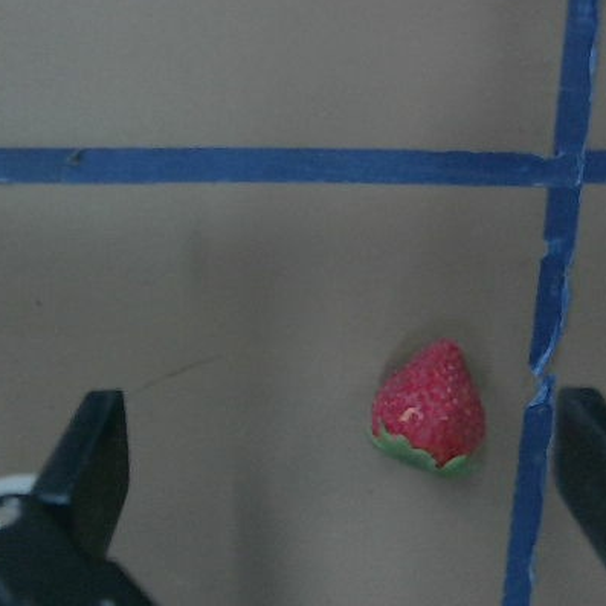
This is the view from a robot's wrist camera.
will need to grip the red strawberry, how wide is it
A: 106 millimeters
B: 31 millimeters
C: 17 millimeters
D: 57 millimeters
B: 31 millimeters
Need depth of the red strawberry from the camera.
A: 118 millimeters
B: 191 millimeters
B: 191 millimeters
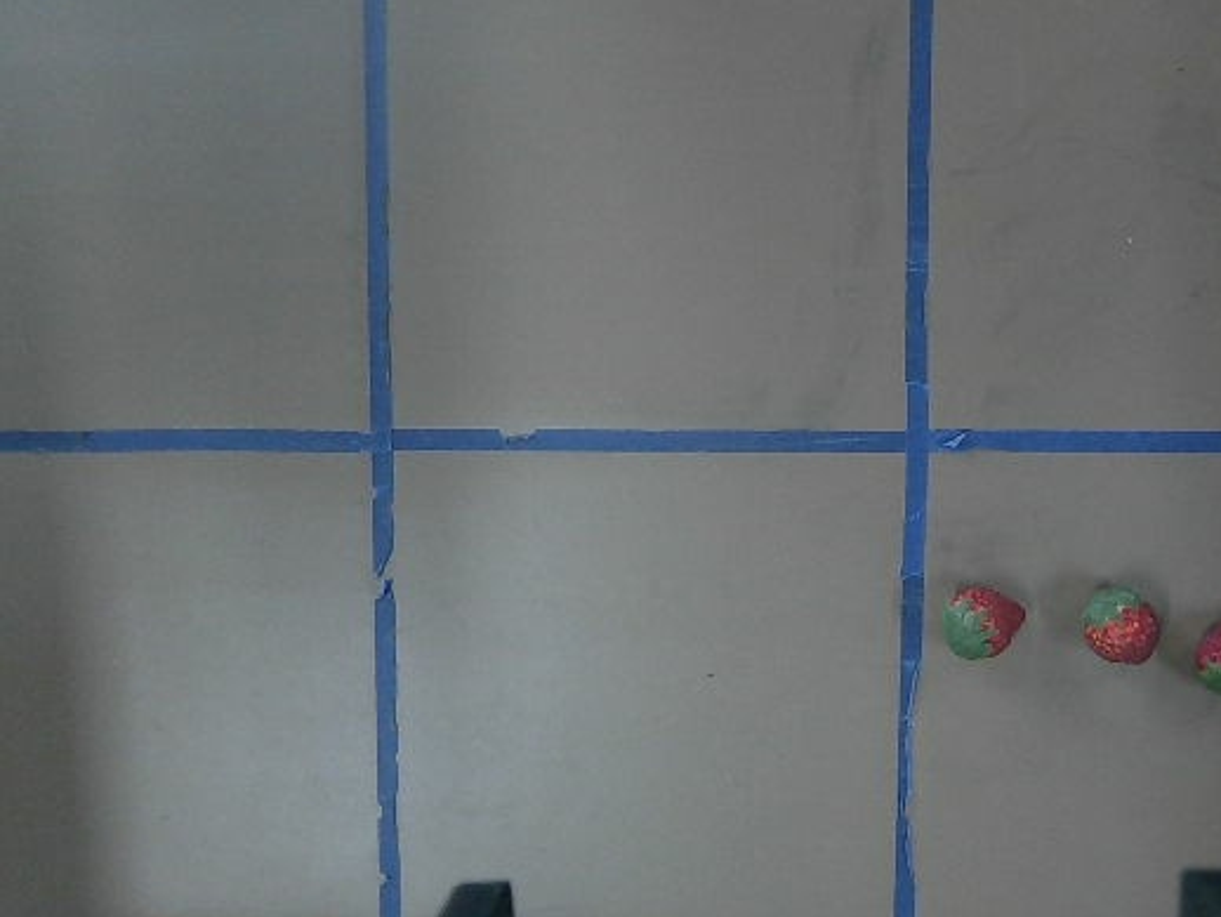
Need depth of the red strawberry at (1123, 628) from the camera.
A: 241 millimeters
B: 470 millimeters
B: 470 millimeters
